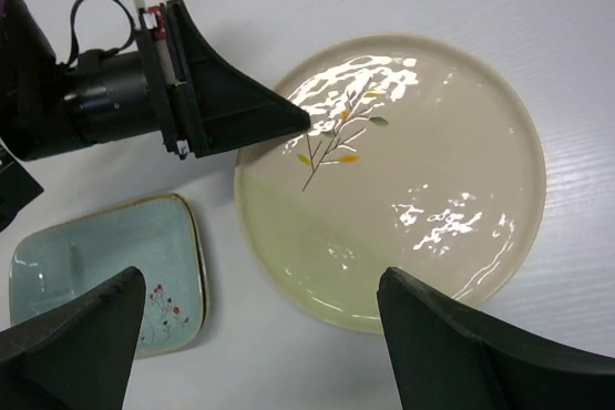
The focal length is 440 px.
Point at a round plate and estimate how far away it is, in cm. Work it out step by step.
Location: (417, 172)
Opposite edges: (242, 222), (536, 135)
Apparent size = √((536 − 242)² + (222 − 135)²) = 307 px
Physical size ≈ 22.1 cm
Distance = focal length × physical size / apparent size = 440 × 22.1 / 307 = 31.7 cm
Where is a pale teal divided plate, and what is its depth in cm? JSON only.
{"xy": [147, 234], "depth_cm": 39.6}
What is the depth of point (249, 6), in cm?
40.0
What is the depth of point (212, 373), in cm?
37.9
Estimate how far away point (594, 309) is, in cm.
27.3
